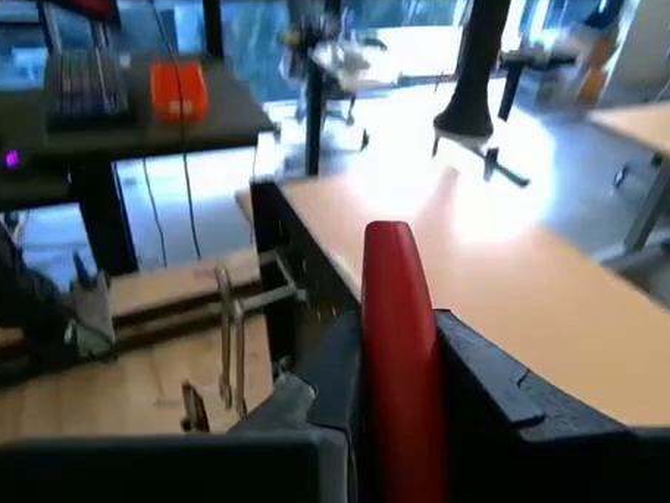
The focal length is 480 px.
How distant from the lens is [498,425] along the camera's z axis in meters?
0.060

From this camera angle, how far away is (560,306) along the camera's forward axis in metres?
0.878

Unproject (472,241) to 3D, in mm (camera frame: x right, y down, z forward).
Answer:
(306, -21, 1042)

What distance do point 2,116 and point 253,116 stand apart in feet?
1.925

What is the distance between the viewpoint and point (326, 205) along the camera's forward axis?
44.61 inches

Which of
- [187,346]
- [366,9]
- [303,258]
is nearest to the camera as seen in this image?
[303,258]

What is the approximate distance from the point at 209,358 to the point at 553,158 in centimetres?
332.6

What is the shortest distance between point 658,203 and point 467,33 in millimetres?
1565

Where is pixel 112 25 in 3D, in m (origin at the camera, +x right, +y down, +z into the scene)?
(-0.407, -0.413, 0.880)

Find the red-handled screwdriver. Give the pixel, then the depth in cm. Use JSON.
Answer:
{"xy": [395, 339], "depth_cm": 8.4}

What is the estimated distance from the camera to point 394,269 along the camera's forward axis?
0.095m

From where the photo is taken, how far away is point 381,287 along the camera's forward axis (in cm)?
9.3

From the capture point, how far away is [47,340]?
2.264 ft

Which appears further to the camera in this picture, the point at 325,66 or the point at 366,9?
the point at 366,9

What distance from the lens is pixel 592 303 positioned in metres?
0.890

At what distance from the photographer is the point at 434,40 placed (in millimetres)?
2631

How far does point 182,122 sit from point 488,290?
2.286ft

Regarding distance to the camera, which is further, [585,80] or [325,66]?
[585,80]
